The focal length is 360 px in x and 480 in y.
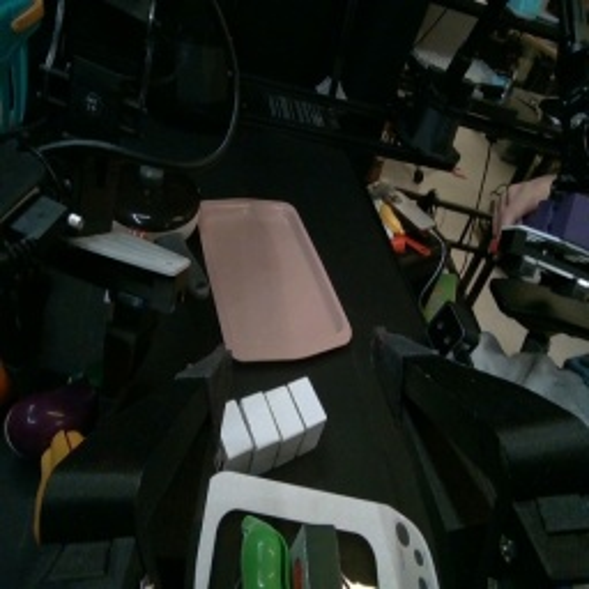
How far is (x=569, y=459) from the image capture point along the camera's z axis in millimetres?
72

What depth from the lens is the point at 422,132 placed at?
84.6cm

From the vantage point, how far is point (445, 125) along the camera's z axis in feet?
2.733

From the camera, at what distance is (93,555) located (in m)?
0.068

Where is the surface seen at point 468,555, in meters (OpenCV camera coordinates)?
(0.047, 0.053, 0.098)

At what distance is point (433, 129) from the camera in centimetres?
83.8

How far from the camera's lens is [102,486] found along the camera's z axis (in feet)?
0.228

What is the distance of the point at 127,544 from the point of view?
0.068 metres

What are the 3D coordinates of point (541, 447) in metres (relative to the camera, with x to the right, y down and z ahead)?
(0.050, 0.023, 0.072)

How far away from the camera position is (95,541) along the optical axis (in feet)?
0.224

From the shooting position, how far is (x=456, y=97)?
0.850 meters

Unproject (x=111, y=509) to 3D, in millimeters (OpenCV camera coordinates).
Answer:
(-35, 31, 68)
